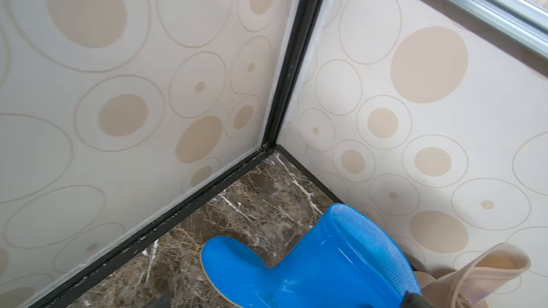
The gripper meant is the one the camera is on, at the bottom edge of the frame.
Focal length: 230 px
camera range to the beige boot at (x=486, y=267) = 26.1cm
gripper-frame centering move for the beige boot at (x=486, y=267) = 22.8cm to the right; 11.6cm down
